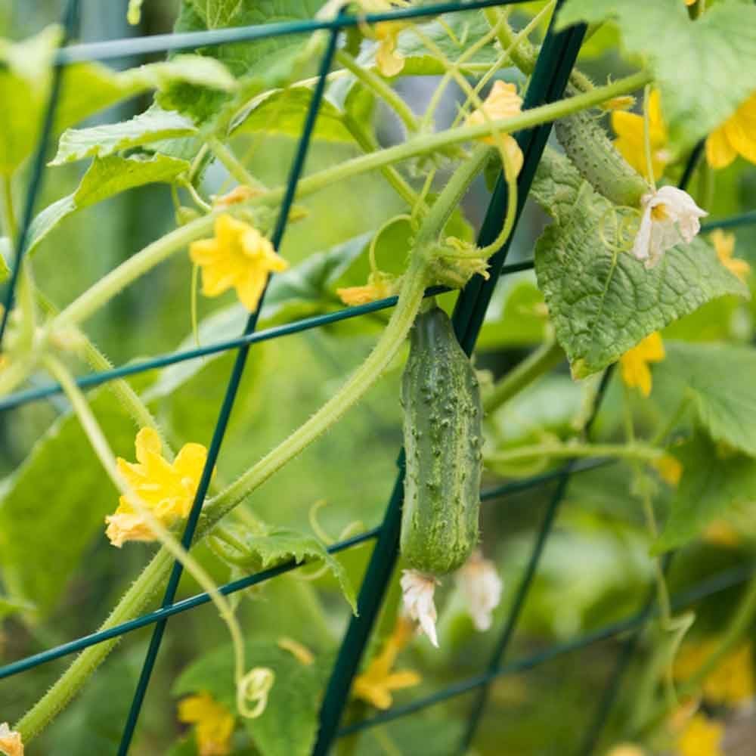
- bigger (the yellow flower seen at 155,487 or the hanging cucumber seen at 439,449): hanging cucumber
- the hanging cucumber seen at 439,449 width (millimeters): 28
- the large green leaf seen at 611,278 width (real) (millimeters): 73
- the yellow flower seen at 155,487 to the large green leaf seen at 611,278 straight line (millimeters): 195
